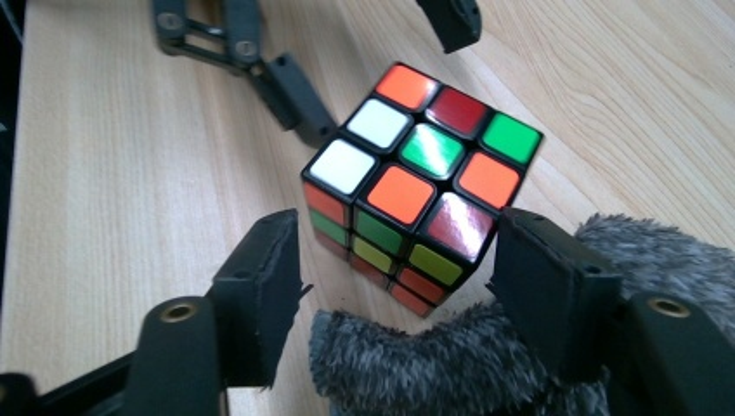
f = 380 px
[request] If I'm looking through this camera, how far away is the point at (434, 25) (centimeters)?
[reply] Its depth is about 17.1 cm.
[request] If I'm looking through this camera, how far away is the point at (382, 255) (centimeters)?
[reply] Its depth is about 12.2 cm.
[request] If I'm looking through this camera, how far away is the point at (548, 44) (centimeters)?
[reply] Its depth is about 22.1 cm.
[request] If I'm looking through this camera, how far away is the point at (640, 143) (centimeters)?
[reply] Its depth is about 19.2 cm.
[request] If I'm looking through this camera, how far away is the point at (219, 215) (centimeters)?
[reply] Its depth is about 16.2 cm.
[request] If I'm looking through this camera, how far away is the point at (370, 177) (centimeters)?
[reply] Its depth is about 9.1 cm.
